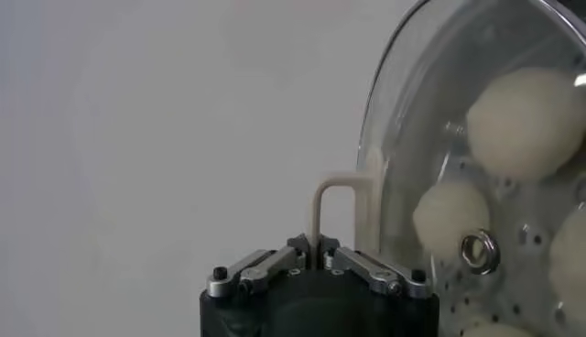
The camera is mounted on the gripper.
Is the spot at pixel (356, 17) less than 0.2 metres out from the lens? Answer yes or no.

No

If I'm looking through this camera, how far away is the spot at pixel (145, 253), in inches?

Around 19.1 inches

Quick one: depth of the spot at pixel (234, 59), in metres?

Around 0.495 metres

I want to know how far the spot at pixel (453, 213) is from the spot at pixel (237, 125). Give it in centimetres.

Around 34.2 centimetres

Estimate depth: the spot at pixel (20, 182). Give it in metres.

Around 0.468 metres

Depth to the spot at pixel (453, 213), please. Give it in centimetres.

Around 29.1 centimetres

